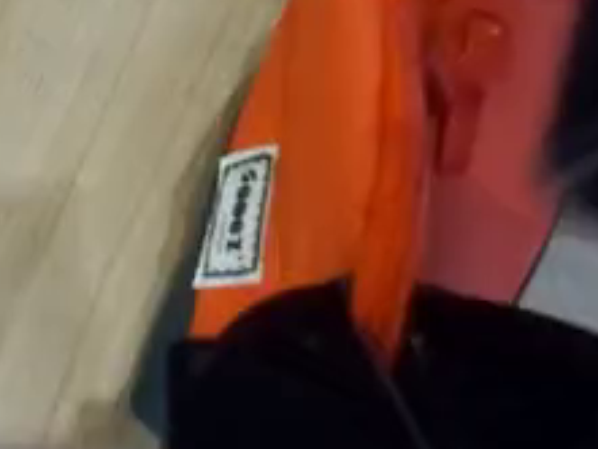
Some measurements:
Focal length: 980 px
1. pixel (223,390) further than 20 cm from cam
No.
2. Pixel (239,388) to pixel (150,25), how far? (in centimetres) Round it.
20
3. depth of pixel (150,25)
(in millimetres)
312
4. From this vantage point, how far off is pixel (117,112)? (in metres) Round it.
0.30
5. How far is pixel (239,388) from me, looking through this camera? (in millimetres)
138
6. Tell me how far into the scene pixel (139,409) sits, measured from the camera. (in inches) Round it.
11
